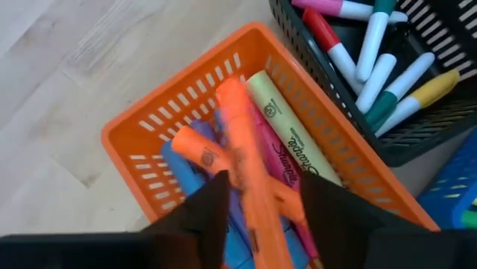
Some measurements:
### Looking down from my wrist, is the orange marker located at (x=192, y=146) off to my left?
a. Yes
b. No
a

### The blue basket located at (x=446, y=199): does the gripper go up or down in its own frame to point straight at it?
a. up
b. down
b

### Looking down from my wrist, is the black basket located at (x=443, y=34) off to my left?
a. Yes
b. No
b

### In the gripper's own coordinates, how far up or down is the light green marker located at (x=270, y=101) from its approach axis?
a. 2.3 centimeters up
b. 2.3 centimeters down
a

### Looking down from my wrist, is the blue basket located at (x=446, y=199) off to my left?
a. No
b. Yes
a

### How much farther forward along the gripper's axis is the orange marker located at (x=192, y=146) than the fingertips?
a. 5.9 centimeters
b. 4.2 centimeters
b

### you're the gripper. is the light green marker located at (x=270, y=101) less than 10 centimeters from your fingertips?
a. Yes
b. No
a

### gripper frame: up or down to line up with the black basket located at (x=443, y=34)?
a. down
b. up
b

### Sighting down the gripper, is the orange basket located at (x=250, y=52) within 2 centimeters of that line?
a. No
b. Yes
a

